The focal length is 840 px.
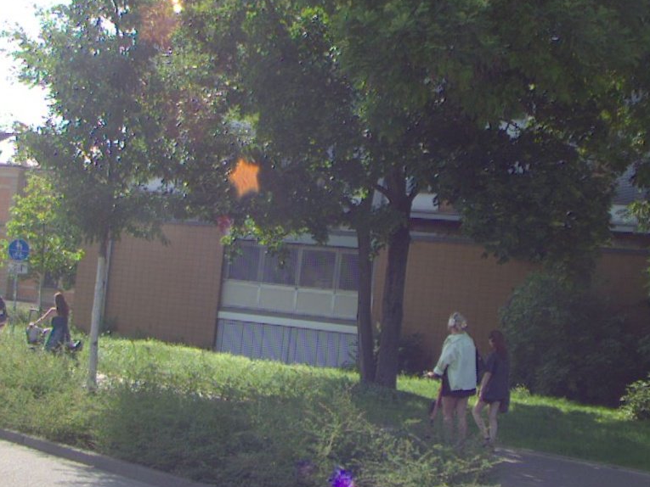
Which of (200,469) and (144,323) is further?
(144,323)

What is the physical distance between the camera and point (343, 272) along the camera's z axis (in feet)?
107

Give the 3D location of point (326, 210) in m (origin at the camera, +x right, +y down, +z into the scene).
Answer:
(0.01, -0.64, 17.94)

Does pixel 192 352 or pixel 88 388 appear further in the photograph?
pixel 192 352

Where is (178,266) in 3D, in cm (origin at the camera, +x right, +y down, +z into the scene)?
(-554, 84, 3146)

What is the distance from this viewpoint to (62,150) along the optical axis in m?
9.79

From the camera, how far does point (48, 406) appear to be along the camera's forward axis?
947 centimetres

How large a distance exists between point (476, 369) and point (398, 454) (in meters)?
3.48

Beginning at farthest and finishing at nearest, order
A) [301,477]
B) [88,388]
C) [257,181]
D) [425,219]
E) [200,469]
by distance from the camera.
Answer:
[425,219] → [257,181] → [88,388] → [200,469] → [301,477]

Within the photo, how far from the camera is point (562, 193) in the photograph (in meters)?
12.3

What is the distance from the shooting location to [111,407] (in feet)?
30.8

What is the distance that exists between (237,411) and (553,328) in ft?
60.2

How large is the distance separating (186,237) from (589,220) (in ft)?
69.3

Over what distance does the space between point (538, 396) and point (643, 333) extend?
6.07 metres

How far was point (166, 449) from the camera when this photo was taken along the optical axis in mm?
8078

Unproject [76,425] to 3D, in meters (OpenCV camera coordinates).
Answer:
(-2.82, 1.98, 9.18)

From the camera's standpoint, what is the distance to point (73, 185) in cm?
931

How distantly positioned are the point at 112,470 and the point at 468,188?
6925 millimetres

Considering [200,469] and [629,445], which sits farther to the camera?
[629,445]

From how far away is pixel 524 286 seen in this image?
1014 inches

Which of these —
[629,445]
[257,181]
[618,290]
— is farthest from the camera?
[618,290]

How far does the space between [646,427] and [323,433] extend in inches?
433

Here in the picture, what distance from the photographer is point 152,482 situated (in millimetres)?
8042
